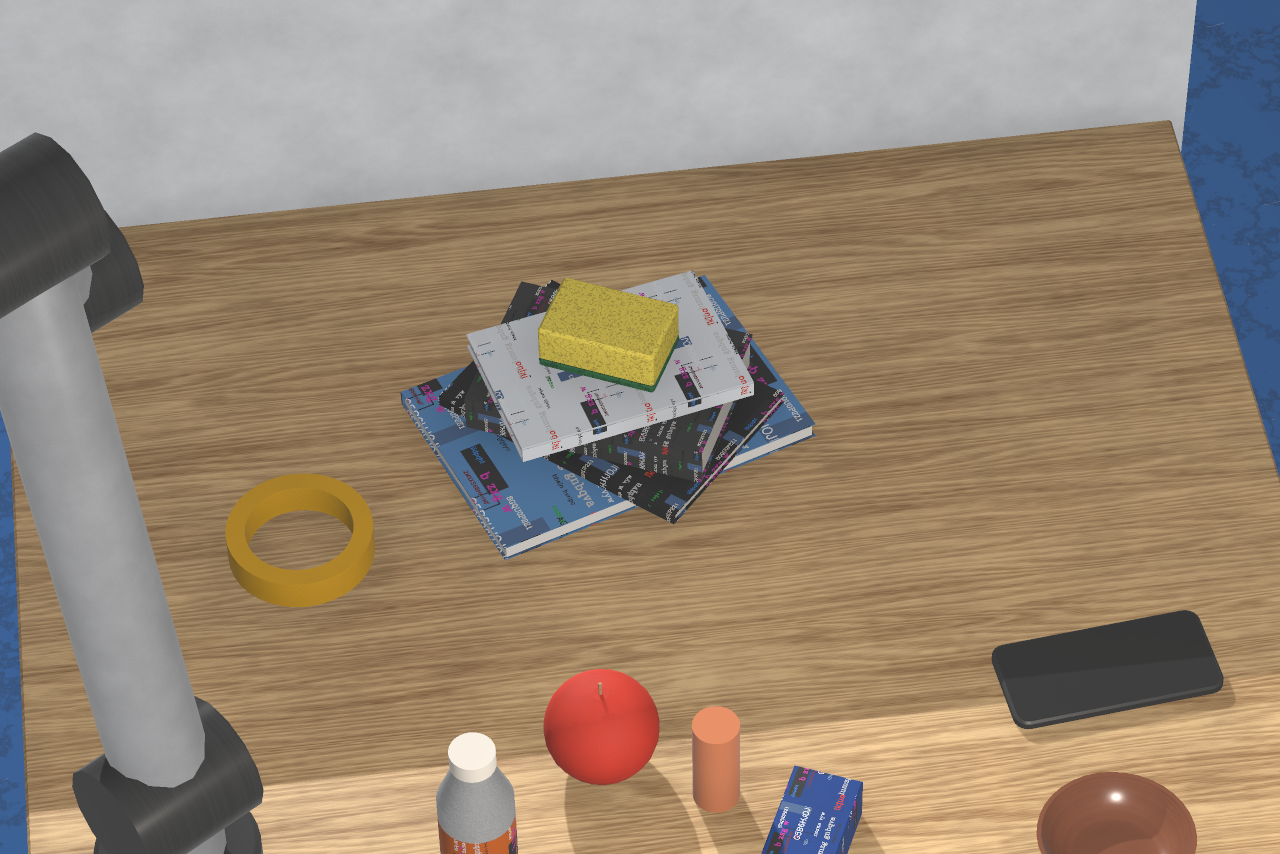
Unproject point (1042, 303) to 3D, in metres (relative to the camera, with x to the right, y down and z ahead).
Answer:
(0.296, -0.091, 3.228)

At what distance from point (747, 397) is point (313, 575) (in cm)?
34.4

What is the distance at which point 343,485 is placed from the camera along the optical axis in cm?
308.7

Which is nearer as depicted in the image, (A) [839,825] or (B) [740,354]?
(A) [839,825]

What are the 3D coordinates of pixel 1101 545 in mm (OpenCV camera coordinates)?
(322, 83, 3069)

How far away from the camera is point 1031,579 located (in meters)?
3.049

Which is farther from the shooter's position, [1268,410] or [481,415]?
[1268,410]

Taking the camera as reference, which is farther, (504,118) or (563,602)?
(504,118)

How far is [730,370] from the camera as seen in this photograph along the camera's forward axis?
10.163 feet

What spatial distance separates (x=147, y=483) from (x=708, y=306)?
0.419 meters

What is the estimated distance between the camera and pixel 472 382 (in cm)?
311.2

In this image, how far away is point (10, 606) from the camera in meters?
4.229

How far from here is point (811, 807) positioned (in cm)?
287.4

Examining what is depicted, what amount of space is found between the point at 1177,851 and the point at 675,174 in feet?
2.384

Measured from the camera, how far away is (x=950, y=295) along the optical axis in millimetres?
3235

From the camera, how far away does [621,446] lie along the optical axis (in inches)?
121.44

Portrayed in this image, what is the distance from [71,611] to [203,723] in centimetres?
15.2

